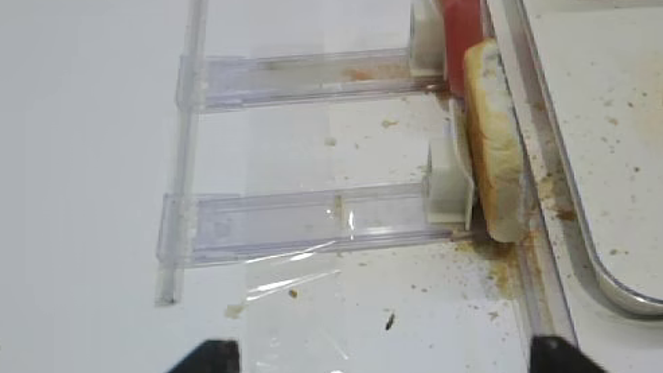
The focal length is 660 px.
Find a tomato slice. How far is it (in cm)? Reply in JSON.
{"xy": [457, 0], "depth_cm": 32.1}
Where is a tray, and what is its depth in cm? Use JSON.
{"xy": [620, 292], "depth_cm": 29.6}
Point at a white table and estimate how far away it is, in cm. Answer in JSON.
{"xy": [70, 142], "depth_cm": 36.3}
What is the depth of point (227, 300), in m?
0.307
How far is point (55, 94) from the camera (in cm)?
38.2
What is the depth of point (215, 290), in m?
0.310
